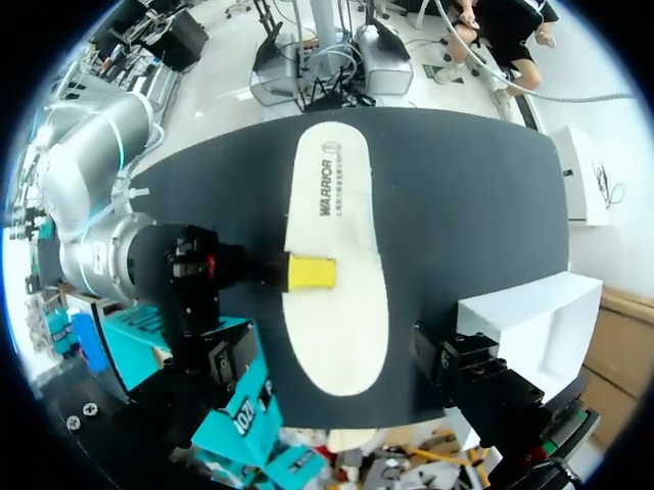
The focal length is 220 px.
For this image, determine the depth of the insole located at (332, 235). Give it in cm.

About 17.1 cm from the camera.

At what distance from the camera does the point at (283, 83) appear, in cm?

77.4 cm.

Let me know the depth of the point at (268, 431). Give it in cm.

Its depth is about 30.9 cm.

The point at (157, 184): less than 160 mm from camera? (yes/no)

no

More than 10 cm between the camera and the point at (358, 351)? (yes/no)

yes

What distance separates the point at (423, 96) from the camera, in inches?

The point at (423, 96) sits about 38.6 in away.

